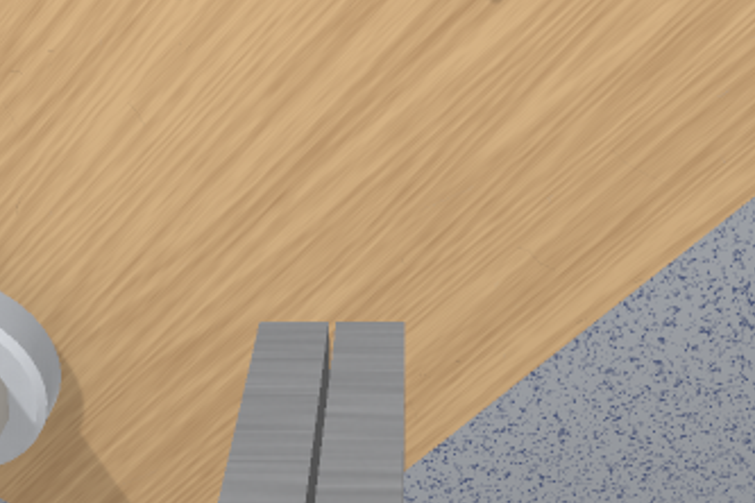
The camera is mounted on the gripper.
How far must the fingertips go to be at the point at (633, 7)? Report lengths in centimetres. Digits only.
24.4
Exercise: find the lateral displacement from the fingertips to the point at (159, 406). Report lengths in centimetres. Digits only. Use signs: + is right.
-9.9
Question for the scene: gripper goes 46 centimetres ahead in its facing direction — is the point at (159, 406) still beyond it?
No.
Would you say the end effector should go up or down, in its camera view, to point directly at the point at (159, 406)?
down
